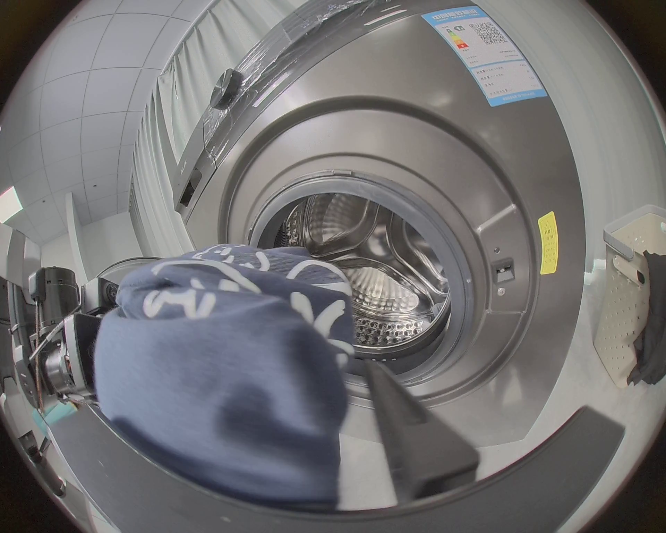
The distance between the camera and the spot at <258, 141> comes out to 179 millimeters.
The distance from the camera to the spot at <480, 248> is 134 millimeters.
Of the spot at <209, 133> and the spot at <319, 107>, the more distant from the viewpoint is the spot at <209, 133>.
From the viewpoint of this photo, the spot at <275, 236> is 283 millimeters away.
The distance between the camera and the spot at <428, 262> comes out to 432 millimeters.
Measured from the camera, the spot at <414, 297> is 489 millimeters away.
